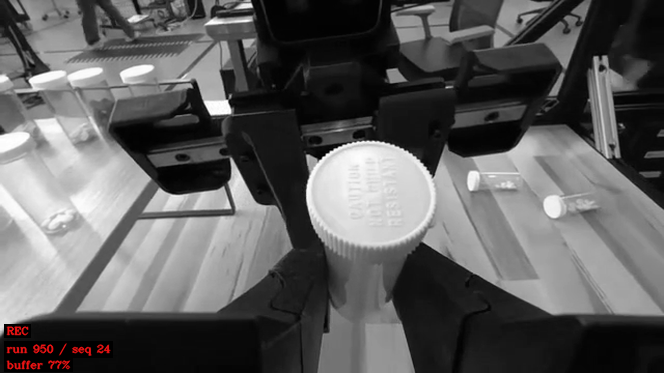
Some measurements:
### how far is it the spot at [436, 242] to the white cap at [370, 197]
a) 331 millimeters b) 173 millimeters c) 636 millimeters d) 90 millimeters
a)

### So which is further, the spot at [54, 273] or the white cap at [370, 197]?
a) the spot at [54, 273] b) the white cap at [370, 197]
a)

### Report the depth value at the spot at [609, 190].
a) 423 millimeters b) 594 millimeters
a)

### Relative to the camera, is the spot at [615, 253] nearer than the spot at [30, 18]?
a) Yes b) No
a)

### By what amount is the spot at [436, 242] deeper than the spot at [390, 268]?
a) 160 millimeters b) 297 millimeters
b)

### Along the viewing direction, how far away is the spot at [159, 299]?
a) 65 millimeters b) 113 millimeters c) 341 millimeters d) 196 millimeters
c)

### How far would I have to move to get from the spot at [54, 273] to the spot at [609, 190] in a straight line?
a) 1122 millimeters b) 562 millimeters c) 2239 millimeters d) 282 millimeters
b)

